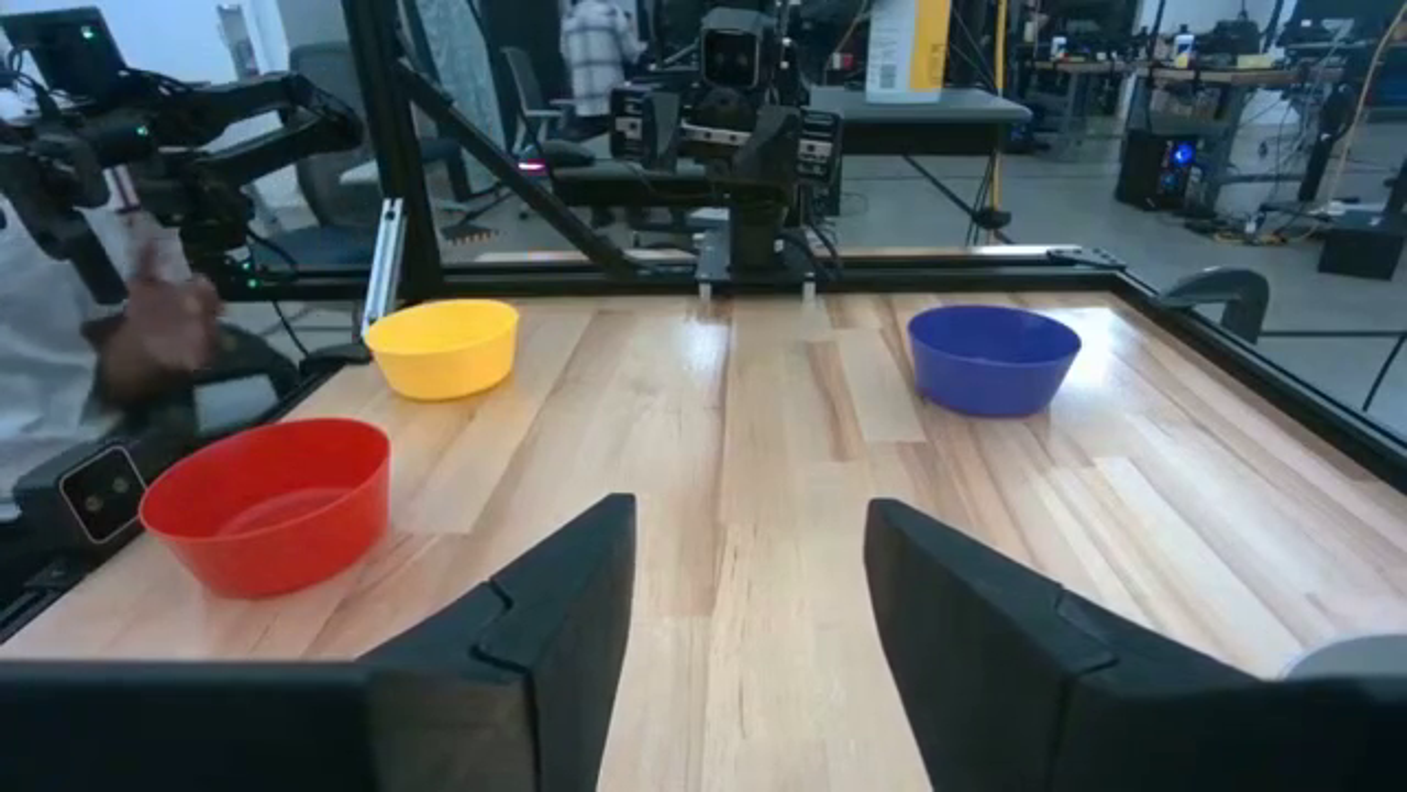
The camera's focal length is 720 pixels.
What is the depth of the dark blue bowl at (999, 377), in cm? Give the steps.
Physical size ≈ 10.3 cm
Edges: (915, 360), (1071, 360)
Size in pixels = 1071 - 915 = 156 px
Distance = focal length · physical size / size in pixels = 720 · 10.3 / 156 = 47.5 cm
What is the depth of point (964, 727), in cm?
7.6
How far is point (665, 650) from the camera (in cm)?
32.0
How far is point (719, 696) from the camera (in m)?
0.297
